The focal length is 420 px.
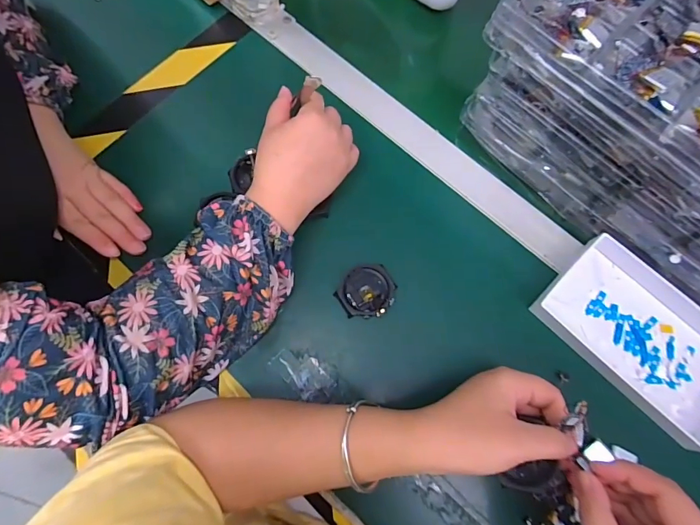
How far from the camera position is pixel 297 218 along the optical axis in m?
0.367

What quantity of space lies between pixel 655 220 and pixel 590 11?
18.0 cm

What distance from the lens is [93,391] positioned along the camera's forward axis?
0.282 m

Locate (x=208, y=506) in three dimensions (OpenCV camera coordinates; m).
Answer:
(-0.093, 0.160, 0.272)

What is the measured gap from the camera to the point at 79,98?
0.436 metres

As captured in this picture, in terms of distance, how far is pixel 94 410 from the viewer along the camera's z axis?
0.284 meters

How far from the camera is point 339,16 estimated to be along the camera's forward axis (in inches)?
24.84

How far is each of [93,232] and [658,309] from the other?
532 mm

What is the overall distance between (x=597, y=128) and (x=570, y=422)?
231 mm

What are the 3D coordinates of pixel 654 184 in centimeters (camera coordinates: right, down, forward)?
(24.4, -6.2, 34.2)

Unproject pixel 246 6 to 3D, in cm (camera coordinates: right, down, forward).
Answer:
(-11.3, -27.8, 44.9)

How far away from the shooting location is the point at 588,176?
0.387 metres

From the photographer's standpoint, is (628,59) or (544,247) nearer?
(628,59)

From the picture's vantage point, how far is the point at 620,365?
1.265 ft

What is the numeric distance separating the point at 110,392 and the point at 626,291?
454mm

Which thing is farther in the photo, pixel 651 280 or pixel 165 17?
pixel 165 17

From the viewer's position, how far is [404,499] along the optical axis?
349 mm

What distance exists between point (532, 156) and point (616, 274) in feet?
0.461

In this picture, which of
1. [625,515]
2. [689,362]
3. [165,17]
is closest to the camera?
[625,515]

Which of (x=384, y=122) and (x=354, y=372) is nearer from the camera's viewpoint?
(x=354, y=372)

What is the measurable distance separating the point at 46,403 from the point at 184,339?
0.306 feet

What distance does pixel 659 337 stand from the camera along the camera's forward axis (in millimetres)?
395

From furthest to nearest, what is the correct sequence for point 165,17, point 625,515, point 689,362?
point 165,17 → point 689,362 → point 625,515
